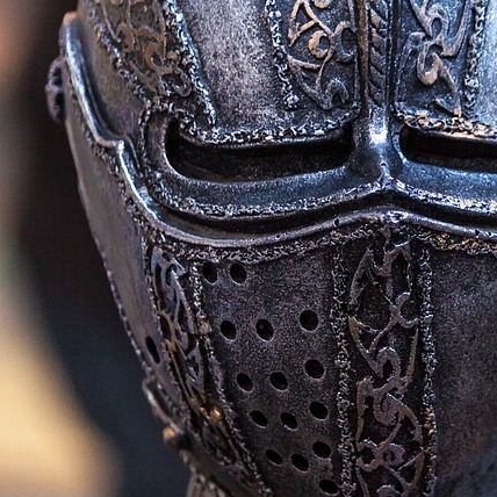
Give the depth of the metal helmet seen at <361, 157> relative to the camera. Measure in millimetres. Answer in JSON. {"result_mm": 1079}
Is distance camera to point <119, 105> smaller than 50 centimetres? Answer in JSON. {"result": false}
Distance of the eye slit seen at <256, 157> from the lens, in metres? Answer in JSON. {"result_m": 1.101}
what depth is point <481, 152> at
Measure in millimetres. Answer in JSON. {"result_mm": 1107}
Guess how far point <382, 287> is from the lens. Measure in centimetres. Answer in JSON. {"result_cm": 108.3}
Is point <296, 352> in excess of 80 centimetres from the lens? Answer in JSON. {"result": true}
